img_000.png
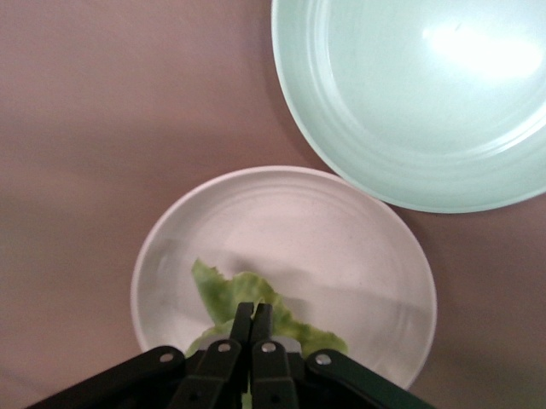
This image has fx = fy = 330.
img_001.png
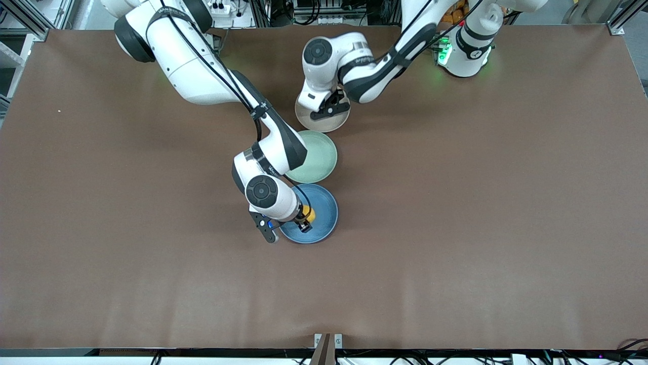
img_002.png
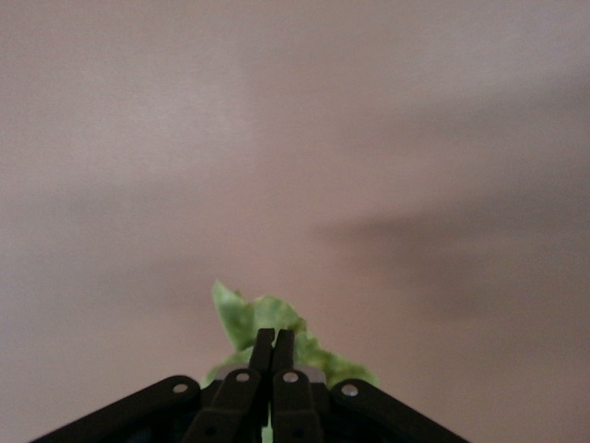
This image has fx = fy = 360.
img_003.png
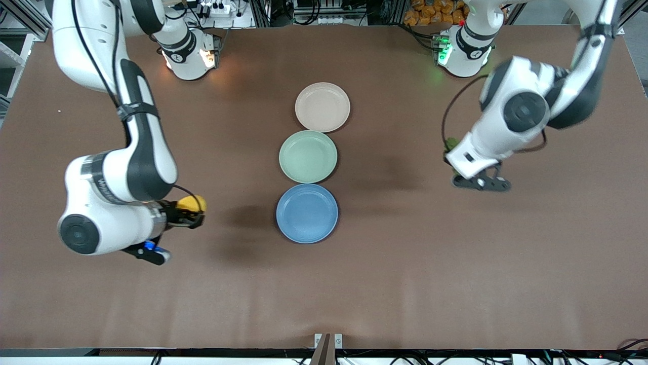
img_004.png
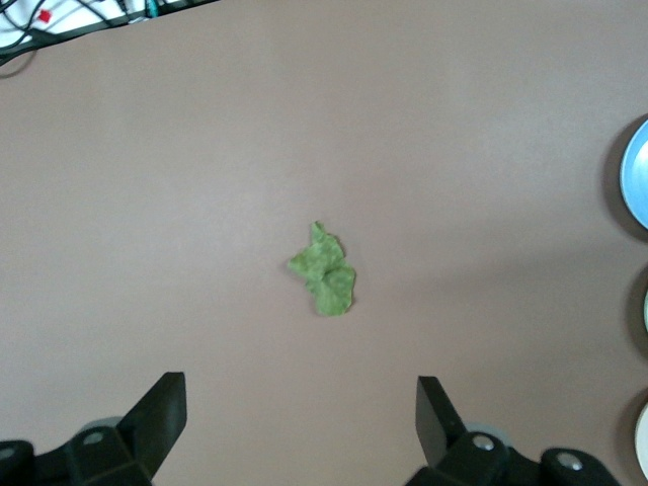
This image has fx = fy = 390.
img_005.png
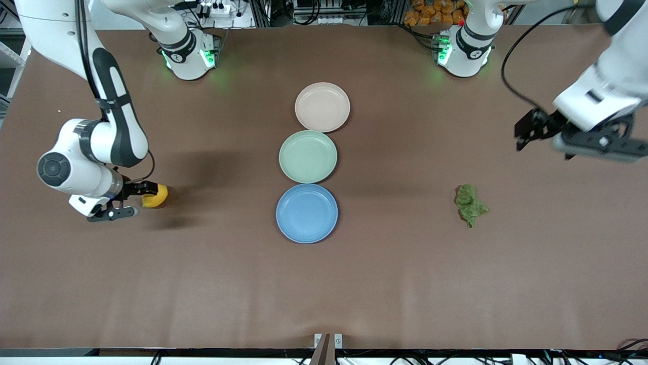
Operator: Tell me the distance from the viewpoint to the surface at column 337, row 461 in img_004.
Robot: The surface at column 337, row 461 in img_004 appears at a camera distance of 61.8 cm.
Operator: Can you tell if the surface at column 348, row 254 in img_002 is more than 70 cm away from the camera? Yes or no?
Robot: no
